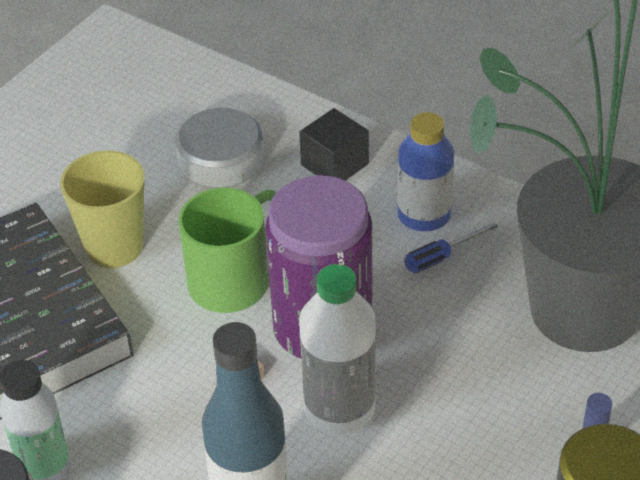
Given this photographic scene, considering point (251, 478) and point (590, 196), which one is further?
point (590, 196)

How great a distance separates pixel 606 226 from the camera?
124.2 centimetres

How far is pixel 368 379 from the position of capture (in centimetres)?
122.3

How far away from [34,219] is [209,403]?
1.264 feet

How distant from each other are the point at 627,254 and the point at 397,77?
4.569ft

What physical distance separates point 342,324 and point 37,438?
10.01 inches

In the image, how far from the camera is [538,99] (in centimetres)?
253.0

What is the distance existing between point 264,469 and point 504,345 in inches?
12.10

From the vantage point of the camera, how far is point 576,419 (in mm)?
1261

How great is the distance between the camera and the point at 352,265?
1226 mm

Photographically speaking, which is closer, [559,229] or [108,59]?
[559,229]

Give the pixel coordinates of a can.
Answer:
(219, 147)

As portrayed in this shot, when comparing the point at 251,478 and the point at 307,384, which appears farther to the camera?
the point at 307,384

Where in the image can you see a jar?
(313, 243)

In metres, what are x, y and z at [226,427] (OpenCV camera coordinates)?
(-0.066, 0.133, 1.070)

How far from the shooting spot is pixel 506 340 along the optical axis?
132.2cm

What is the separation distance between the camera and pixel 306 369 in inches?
47.95

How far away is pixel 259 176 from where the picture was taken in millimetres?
1471

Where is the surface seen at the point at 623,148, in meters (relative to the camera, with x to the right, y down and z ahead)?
(0.491, -0.148, 2.443)
